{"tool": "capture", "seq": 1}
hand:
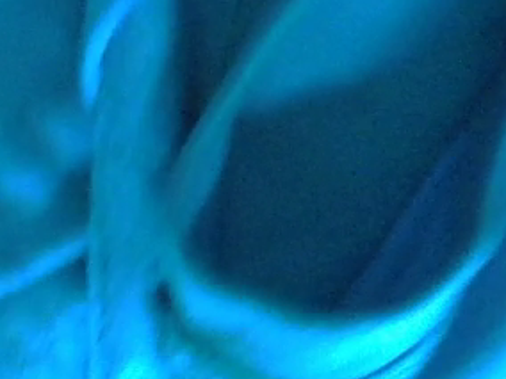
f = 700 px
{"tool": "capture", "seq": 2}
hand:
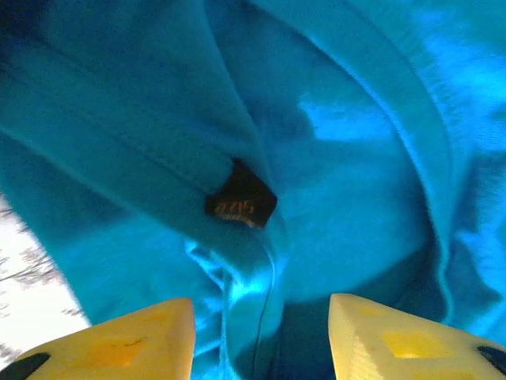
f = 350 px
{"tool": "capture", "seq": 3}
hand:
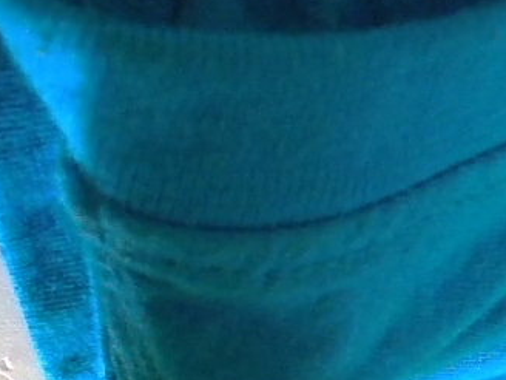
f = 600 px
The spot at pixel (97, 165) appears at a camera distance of six centimetres.
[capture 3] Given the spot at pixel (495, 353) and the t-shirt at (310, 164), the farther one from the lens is the spot at pixel (495, 353).
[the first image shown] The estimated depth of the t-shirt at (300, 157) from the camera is thirteen centimetres.
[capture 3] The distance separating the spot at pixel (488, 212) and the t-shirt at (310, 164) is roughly three centimetres.
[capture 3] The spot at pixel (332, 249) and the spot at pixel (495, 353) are six centimetres apart.
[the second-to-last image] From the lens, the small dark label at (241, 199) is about ten centimetres away.
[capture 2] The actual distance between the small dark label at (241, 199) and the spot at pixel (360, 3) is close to seven centimetres.
